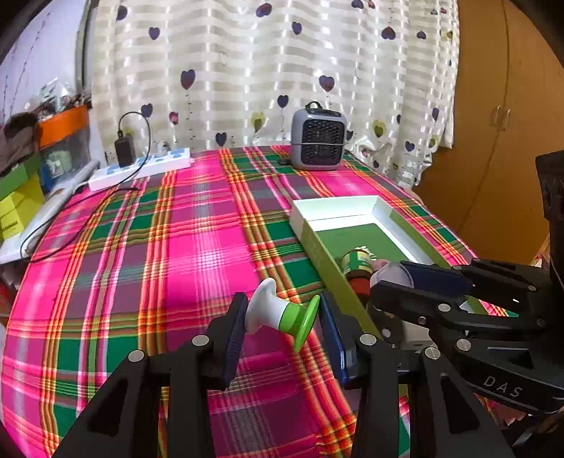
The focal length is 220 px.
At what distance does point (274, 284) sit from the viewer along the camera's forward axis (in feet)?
0.379

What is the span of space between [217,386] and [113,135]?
29.90 inches

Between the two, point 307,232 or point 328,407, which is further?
point 307,232

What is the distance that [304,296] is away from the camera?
0.210 metres

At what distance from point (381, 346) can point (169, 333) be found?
17.3cm

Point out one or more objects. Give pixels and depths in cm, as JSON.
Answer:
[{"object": "grey fan heater", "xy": [318, 140], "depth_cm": 41.6}, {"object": "white power strip", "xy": [144, 171], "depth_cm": 40.2}]

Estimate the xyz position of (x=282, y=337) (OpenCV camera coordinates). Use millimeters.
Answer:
(0, 92, 173)

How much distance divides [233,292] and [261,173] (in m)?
0.265

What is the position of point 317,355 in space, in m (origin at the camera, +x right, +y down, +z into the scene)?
(0.030, 0.105, 0.161)

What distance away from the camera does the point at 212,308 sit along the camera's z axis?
0.619ft

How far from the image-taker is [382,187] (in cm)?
43.6

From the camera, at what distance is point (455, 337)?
6.3 centimetres

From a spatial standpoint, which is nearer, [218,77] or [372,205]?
[372,205]

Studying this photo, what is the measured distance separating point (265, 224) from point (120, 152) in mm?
374

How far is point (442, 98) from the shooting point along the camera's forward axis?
66.0 centimetres

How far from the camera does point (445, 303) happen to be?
0.083 m

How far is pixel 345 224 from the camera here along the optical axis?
0.307 metres

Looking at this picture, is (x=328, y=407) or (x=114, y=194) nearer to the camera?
(x=328, y=407)
